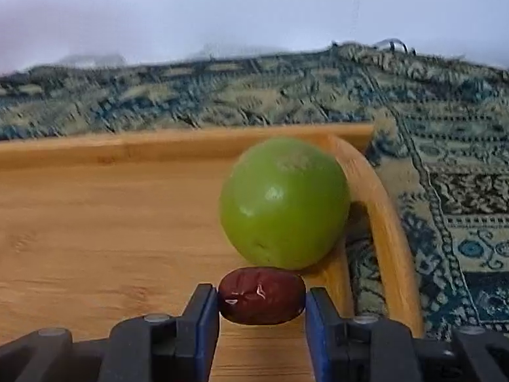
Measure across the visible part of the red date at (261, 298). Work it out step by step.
Real span ≈ 1.7 cm
Endpoints: (261, 267), (261, 324)
Span in the image = 324 - 267 = 57 px
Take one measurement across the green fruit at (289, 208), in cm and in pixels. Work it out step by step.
Real span ≈ 5.5 cm
Endpoints: (228, 175), (339, 236)
Span in the image = √((339 - 228)² + (236 - 175)²) = 127 px
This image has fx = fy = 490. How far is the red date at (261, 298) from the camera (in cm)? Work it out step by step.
Distance = focal length · real span / span in the image = 490 · 1.7 / 57 = 14.6 cm
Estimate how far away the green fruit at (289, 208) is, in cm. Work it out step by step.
Distance = focal length · real span / span in the image = 490 · 5.5 / 127 = 21.2 cm
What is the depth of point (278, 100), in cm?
40.1
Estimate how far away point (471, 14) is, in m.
0.540
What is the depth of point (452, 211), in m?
0.267
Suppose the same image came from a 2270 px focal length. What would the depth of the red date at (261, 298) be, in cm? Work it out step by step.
Distance = focal length · real span / span in the image = 2270 · 1.7 / 57 = 67.7 cm
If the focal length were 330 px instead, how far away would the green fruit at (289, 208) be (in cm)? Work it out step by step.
Distance = focal length · real span / span in the image = 330 · 5.5 / 127 = 14.3 cm
